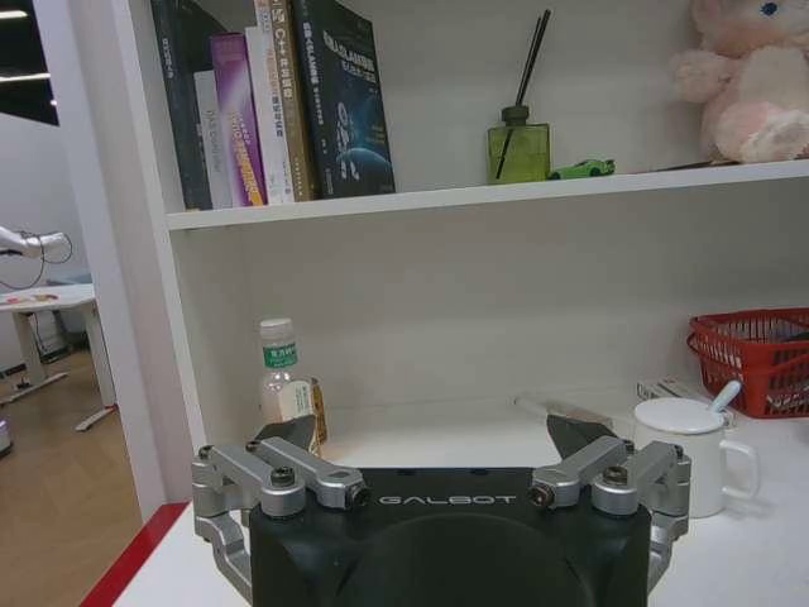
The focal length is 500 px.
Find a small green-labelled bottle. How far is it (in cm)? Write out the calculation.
Location: (523, 142)
Endpoints: (488, 144), (549, 144)
Span in the image = 549 - 488 = 61 px
True span ≈ 8.9 cm
Depth = focal length · true span / span in the image = 500 · 8.9 / 61 = 73.0 cm
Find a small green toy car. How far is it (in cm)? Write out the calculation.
Location: (590, 167)
Endpoints: (552, 172), (615, 166)
Span in the image = √((615 - 552)² + (172 - 166)²) = 63 px
True span ≈ 7.2 cm
Depth = focal length · true span / span in the image = 500 · 7.2 / 63 = 57.1 cm
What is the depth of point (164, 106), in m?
0.58
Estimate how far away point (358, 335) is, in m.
0.84
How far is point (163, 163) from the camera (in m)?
0.57
